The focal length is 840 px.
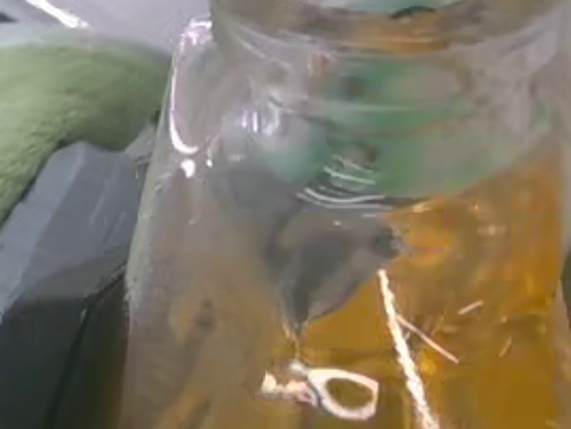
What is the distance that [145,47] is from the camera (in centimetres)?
27.8

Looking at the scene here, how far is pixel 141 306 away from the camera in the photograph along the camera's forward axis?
0.079 meters

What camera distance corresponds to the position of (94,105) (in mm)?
264

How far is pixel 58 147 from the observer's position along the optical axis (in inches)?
10.22

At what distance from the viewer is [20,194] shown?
25.5 centimetres

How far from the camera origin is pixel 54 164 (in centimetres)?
25.3
